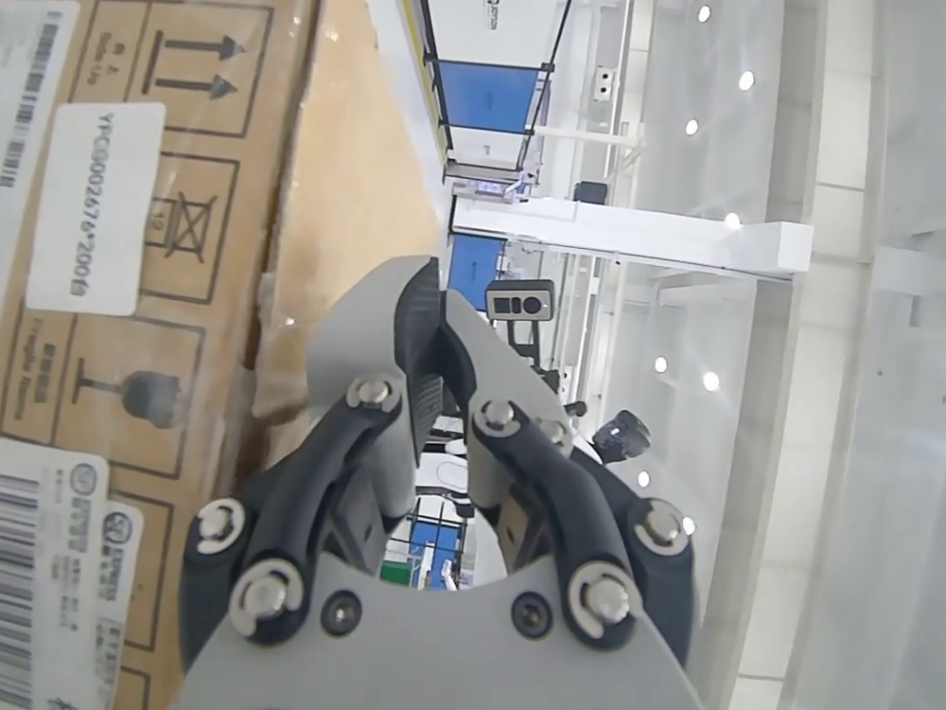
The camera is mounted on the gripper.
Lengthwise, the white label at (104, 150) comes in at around 5.0cm.
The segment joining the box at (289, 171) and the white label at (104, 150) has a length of 4.6cm.
